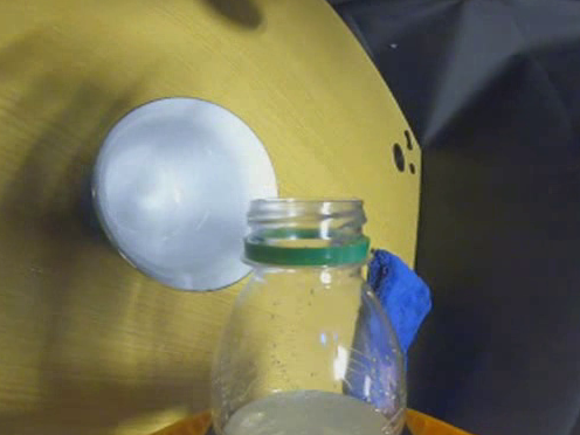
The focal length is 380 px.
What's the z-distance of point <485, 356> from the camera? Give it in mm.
394 millimetres
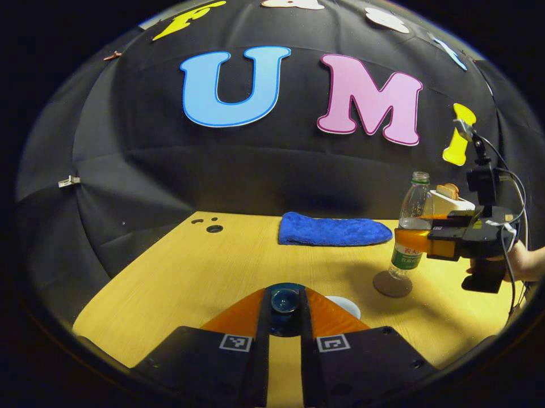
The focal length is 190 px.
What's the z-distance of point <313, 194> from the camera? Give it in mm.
567 millimetres
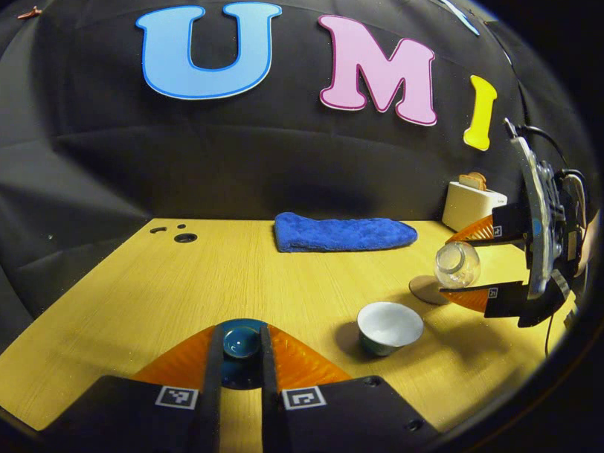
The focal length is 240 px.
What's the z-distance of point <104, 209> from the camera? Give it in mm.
469 millimetres
